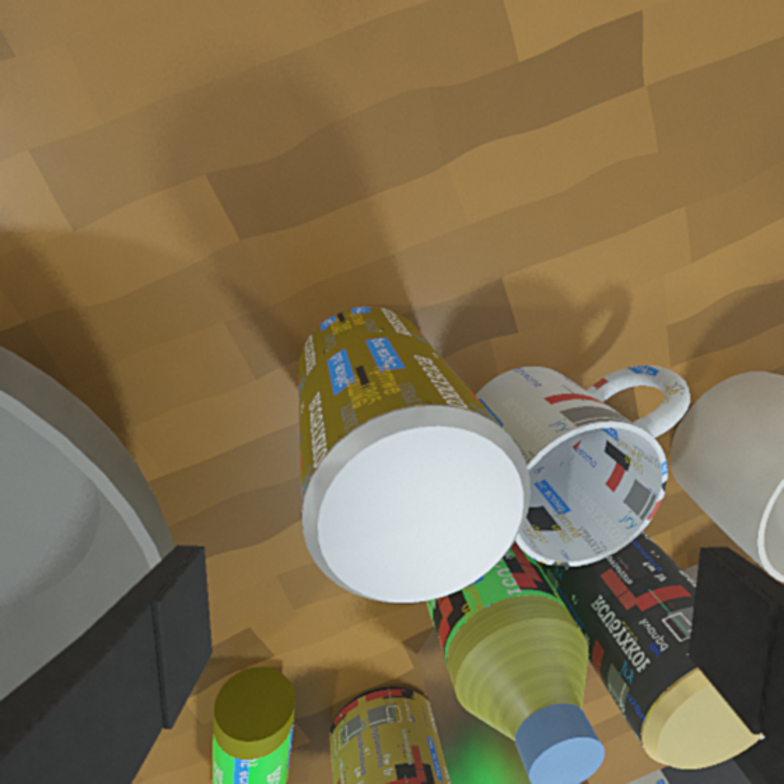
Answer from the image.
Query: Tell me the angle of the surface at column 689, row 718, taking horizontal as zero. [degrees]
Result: 0
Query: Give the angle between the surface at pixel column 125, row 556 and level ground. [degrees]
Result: 47
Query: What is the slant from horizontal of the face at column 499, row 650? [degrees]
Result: 54
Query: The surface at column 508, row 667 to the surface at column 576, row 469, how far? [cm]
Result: 11
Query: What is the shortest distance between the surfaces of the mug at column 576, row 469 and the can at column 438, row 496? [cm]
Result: 3
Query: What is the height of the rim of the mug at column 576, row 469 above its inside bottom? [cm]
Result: 6
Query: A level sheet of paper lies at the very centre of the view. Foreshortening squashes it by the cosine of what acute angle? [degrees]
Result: 25
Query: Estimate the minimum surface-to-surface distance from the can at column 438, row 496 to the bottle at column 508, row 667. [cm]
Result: 6
